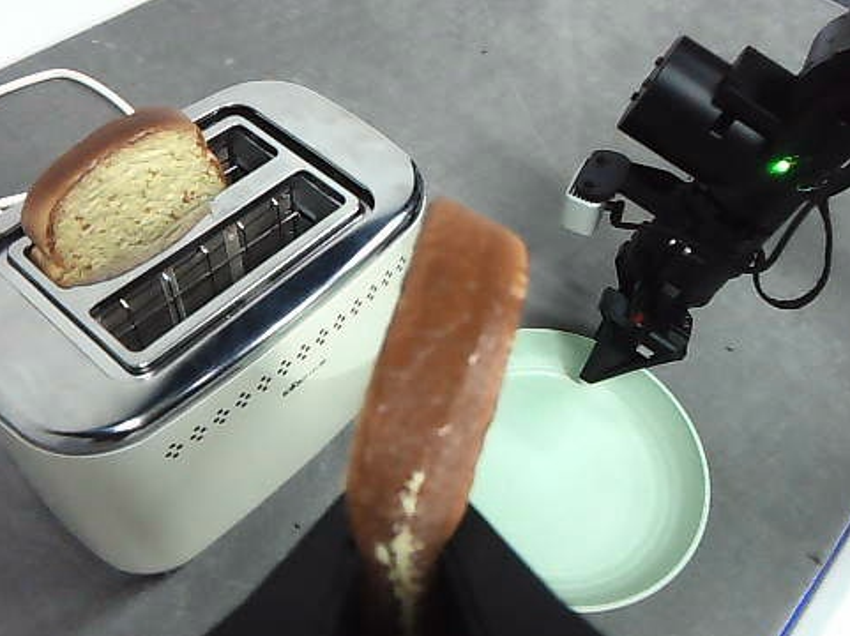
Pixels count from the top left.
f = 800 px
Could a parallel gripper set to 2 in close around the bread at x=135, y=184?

nope

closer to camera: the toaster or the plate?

toaster

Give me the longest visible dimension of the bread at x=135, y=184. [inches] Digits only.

4.1

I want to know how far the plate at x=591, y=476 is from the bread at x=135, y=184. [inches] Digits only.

13.6

